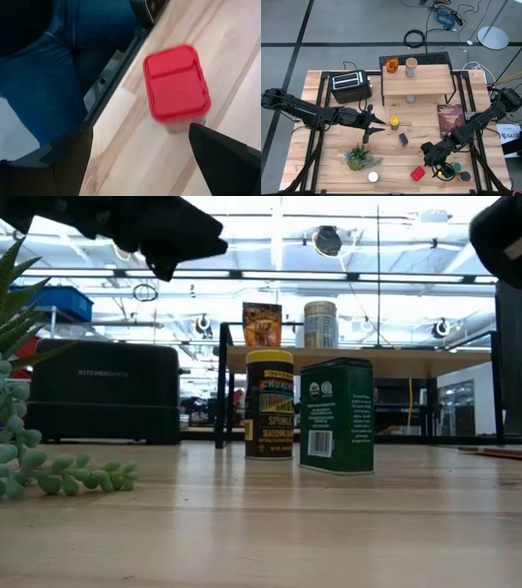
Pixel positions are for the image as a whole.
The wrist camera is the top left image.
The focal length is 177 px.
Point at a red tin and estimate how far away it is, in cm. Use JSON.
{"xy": [176, 88], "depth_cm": 14.3}
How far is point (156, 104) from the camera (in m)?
0.145
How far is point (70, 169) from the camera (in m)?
0.072
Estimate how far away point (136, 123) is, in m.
0.232
